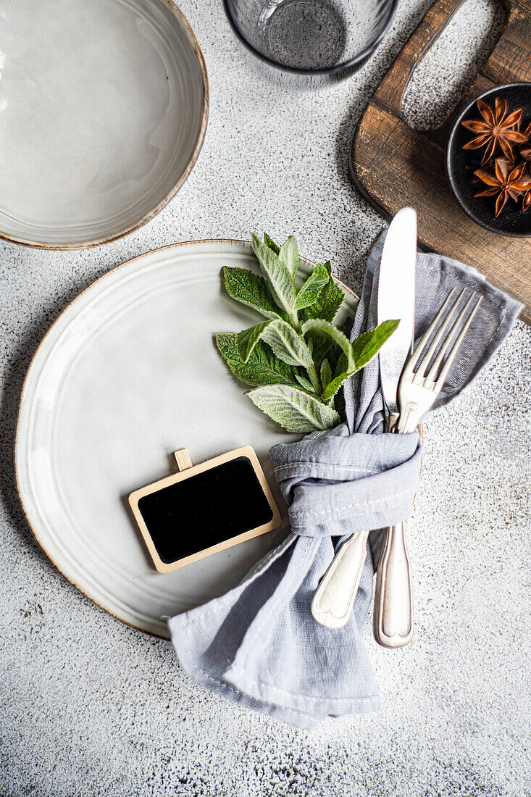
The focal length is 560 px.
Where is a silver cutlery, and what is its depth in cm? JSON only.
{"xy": [391, 366], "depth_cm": 30.3}
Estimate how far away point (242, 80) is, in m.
0.345
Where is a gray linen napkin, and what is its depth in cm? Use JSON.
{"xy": [324, 514], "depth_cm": 28.9}
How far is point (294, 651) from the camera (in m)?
0.306
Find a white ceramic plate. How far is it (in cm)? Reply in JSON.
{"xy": [136, 422], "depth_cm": 32.4}
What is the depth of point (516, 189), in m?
0.301
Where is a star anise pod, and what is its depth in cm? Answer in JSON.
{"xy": [495, 130], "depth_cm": 30.0}
